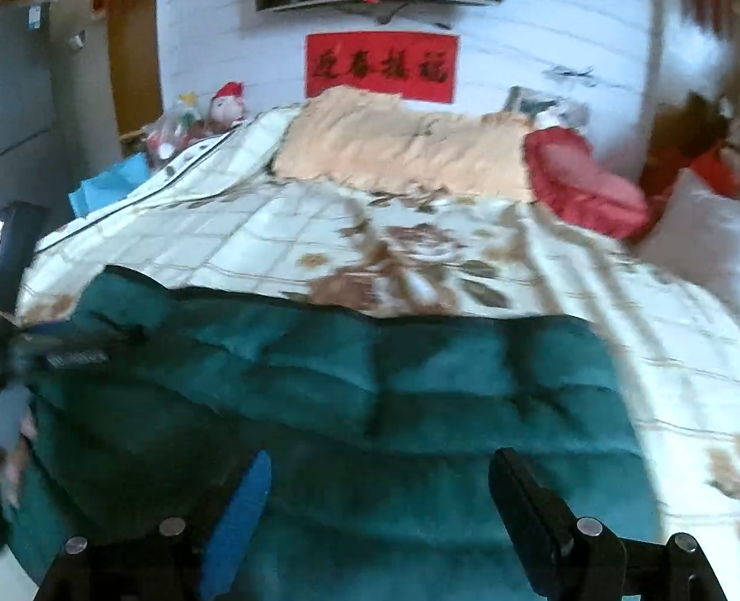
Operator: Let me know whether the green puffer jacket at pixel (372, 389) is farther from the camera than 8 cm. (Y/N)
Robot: Y
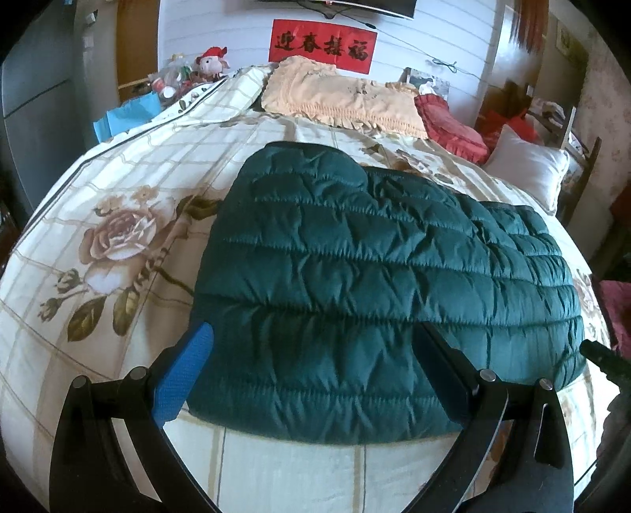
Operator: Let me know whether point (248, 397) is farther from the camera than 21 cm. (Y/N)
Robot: N
